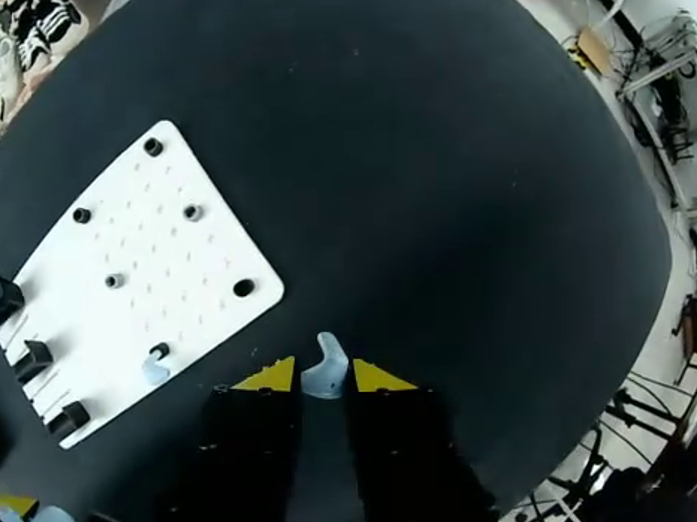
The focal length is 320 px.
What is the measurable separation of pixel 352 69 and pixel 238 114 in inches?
3.67

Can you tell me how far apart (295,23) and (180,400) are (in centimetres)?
31.6

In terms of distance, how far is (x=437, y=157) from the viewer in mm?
218

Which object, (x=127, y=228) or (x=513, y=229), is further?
(x=513, y=229)

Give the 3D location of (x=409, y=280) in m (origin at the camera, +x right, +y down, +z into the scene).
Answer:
(0.042, 0.014, 0.217)

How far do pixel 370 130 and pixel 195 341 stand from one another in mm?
193

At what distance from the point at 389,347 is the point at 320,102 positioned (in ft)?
0.599

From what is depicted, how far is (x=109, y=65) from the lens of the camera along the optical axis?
0.604 feet

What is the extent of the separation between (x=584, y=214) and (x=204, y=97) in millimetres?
347

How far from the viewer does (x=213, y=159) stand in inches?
7.84

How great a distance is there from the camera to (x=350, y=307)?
0.695 feet

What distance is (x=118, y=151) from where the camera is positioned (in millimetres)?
189

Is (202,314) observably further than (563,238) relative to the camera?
No

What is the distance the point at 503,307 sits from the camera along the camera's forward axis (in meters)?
0.227

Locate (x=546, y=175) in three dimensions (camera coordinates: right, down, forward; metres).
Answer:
(0.176, -0.071, 0.231)

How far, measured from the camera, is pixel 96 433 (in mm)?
187

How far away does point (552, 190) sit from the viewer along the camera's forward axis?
0.232 m

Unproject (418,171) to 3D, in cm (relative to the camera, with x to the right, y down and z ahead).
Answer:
(5.1, -6.4, 21.6)

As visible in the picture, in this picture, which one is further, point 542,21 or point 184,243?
point 542,21

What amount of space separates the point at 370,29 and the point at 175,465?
40.6cm

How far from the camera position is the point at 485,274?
224mm
